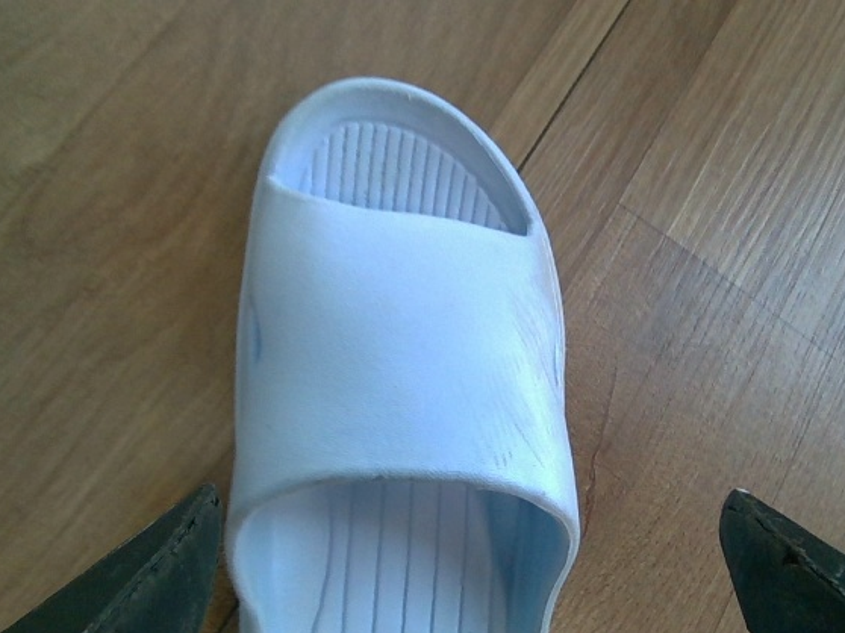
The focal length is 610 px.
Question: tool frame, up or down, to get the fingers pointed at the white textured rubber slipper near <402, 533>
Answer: down

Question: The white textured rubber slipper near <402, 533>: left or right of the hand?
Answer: left

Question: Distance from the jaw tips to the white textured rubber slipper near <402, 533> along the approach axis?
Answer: approx. 4.9 cm

